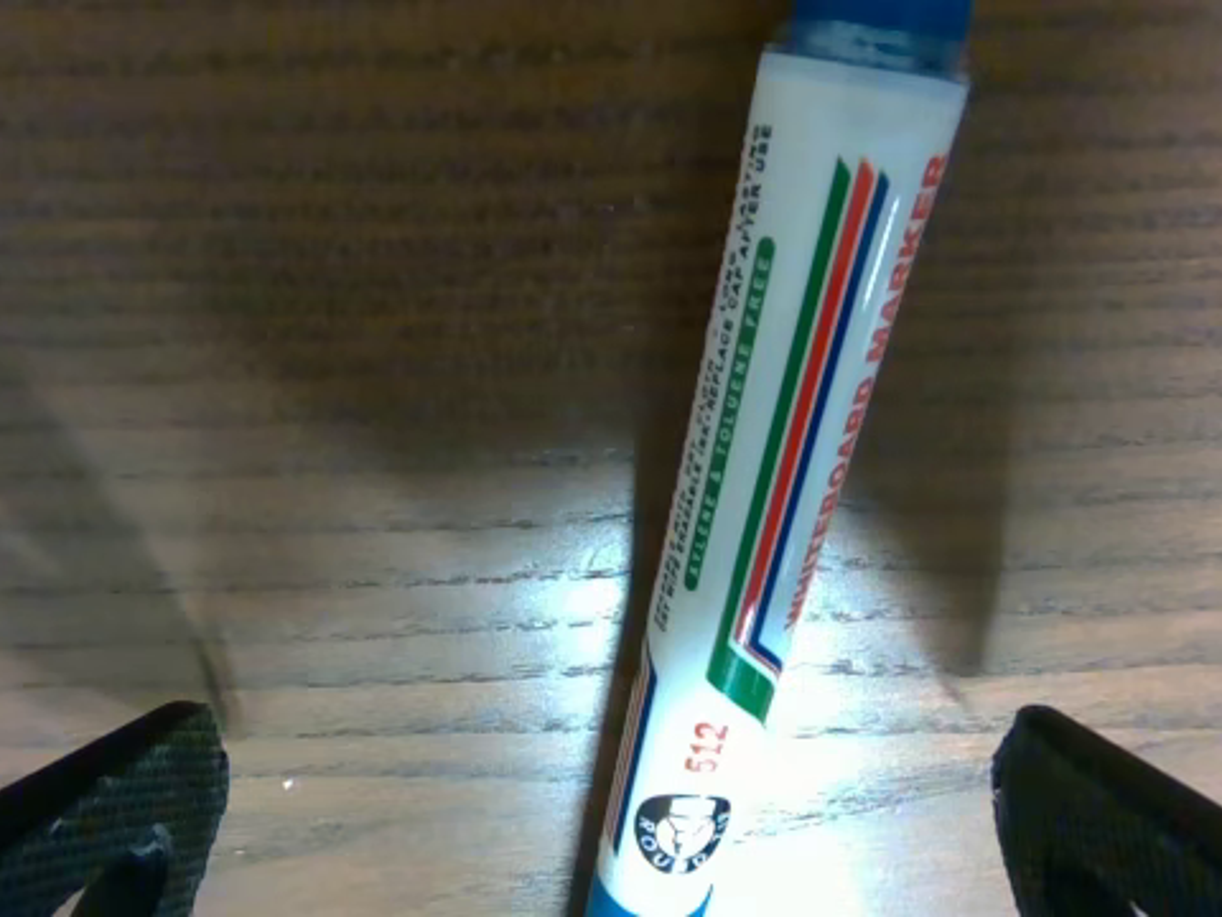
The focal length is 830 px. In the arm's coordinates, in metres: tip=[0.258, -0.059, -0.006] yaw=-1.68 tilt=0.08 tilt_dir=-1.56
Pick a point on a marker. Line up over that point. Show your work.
Marker: at (861, 85)
Where the gripper would land: (587, 714)
Offset right in the picture ≈ 0.018 m
Offset up in the picture ≈ 0.070 m
Picture right, in the arm's axes = (cos(yaw), sin(yaw)) = (cos(-1.68), sin(-1.68)) = (-0.109, -0.994)
Picture up, in the arm's axes = (-sin(yaw), cos(yaw)) = (0.994, -0.109)
Move = offset right × picture right + offset up × picture up = 0.018 × (-0.109, -0.994) + 0.070 × (0.994, -0.109) = (0.068, -0.026) m
New position = tip + move = (0.258, -0.059) + (0.068, -0.026) = (0.326, -0.085) m
Distance to move = √(0.068² + (-0.026)²) = 0.073 m
Lined up to begin with (within 0.02 m)? 0.073 ≥ 0.02, so no
